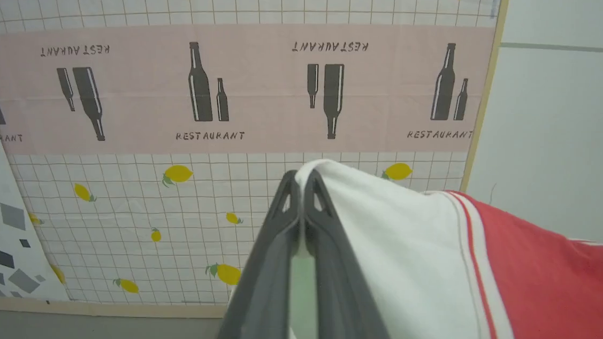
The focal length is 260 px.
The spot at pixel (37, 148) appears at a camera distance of 62.2 cm.
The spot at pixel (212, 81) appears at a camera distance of 59.0 cm.
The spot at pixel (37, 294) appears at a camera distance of 82.1 cm.
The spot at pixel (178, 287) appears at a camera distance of 83.2 cm.
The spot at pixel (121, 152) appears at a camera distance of 64.1 cm.
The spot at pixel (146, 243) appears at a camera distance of 75.6 cm.
